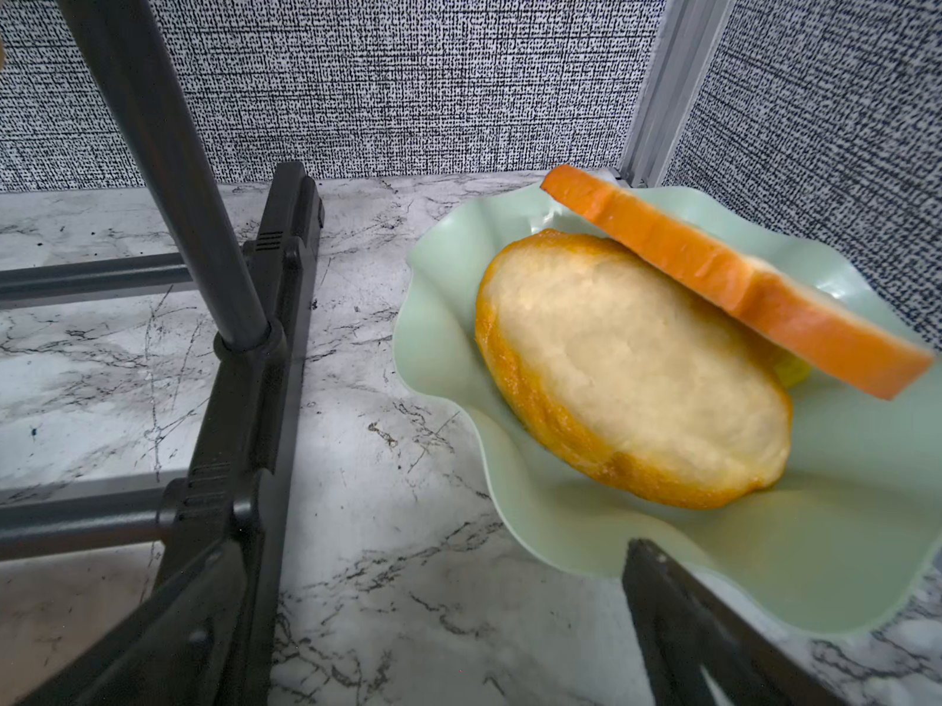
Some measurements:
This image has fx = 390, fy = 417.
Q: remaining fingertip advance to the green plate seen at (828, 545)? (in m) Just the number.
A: 0.021
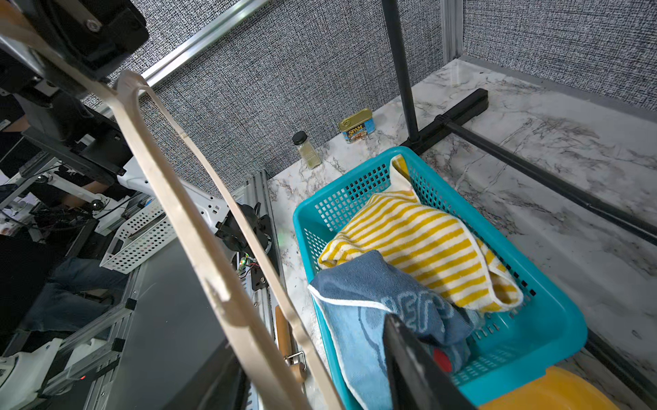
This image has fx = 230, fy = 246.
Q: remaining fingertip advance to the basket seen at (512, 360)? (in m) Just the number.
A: 0.075
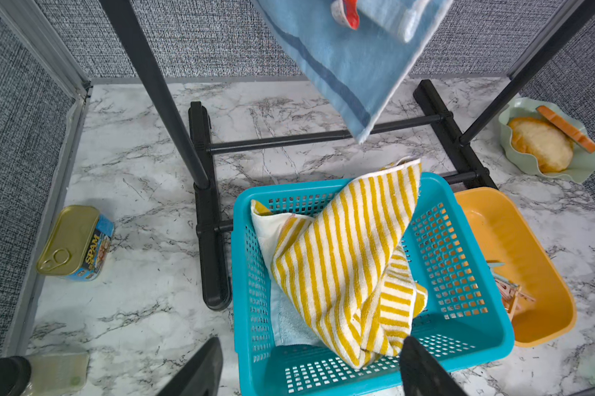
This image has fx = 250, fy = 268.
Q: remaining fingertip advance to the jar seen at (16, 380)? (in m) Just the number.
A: 0.077
